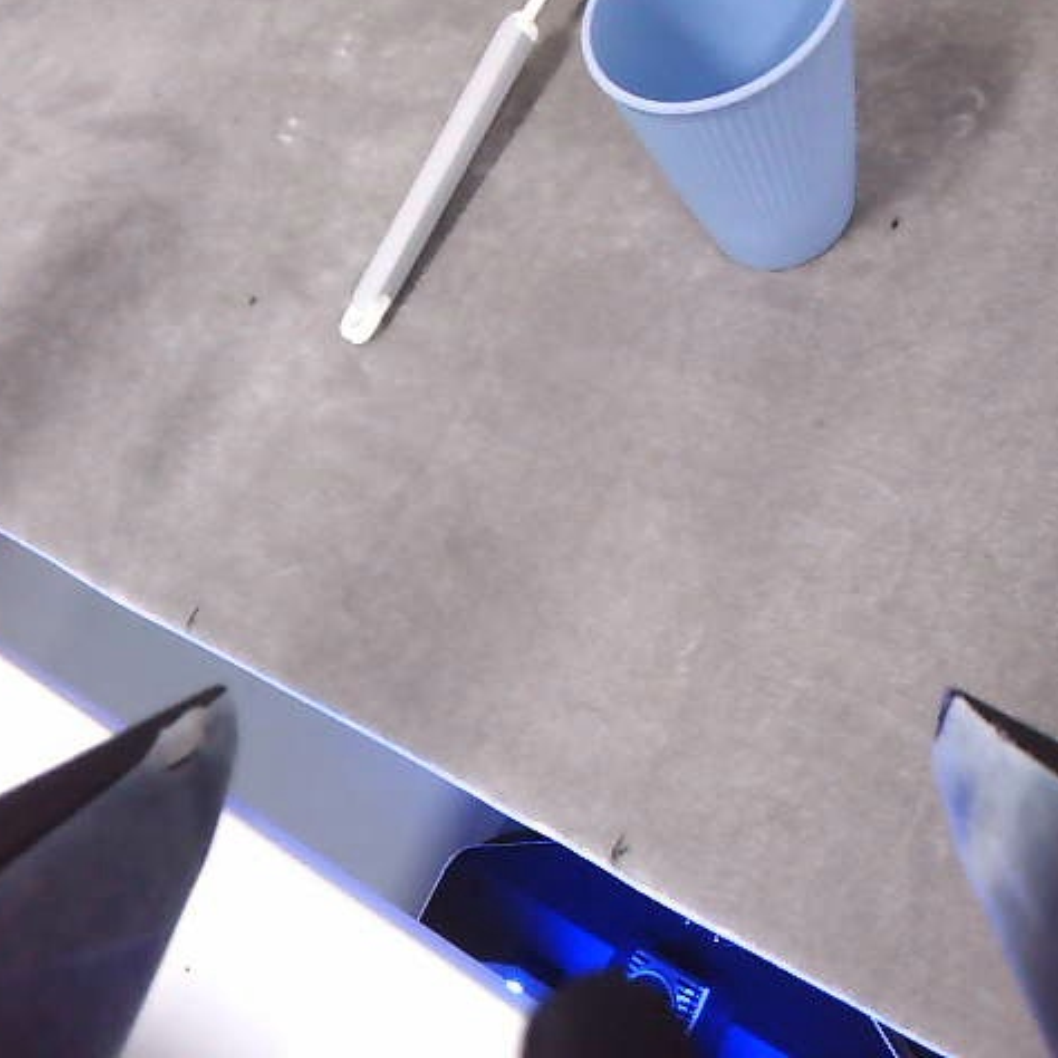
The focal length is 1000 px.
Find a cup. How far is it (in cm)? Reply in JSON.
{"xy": [755, 92], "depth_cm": 28.8}
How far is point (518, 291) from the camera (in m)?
0.432
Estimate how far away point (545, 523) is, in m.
0.389
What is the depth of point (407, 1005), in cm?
34.5
